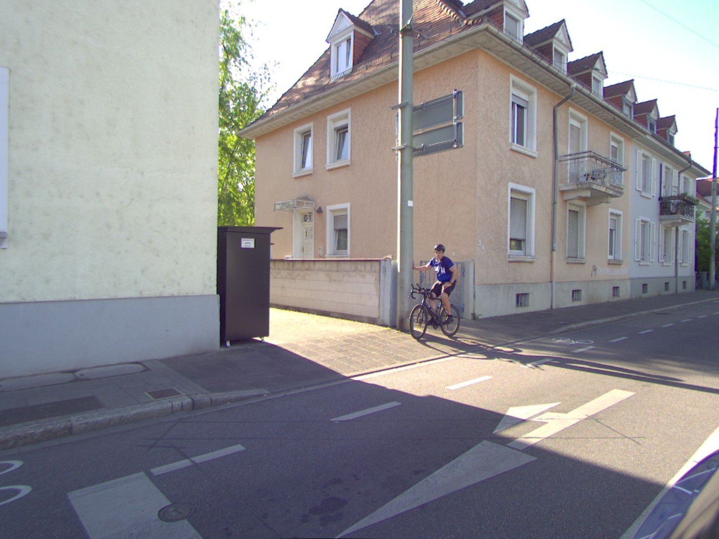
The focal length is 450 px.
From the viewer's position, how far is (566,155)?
52.1ft

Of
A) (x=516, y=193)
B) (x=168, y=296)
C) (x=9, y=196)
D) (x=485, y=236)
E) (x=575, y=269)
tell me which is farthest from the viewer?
(x=575, y=269)

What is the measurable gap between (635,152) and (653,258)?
5494 millimetres

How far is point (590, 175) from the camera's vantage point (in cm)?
1719

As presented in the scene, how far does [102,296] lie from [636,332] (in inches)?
446

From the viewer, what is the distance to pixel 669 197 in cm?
2456

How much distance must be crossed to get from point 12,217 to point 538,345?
8791 millimetres

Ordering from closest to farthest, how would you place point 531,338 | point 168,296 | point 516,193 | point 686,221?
point 168,296 < point 531,338 < point 516,193 < point 686,221

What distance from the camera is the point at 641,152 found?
21814mm

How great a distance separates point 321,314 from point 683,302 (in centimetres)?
1614

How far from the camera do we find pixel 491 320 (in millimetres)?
11802

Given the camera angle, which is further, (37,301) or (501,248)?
(501,248)

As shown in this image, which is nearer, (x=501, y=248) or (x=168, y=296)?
(x=168, y=296)

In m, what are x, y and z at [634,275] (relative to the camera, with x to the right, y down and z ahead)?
(12.59, 0.26, 21.46)

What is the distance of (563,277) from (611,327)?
4443mm

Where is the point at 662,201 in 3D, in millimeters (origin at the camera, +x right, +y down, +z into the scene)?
(15717, -3416, 24407)

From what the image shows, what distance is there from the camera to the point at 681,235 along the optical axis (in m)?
27.0

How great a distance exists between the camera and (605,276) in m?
18.9

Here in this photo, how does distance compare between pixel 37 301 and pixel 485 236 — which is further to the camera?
pixel 485 236

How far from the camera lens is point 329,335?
8.53 m

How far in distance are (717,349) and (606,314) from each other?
17.3 ft

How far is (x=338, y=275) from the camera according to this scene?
11239mm

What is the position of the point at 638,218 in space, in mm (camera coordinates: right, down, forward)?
(12975, -2282, 21766)
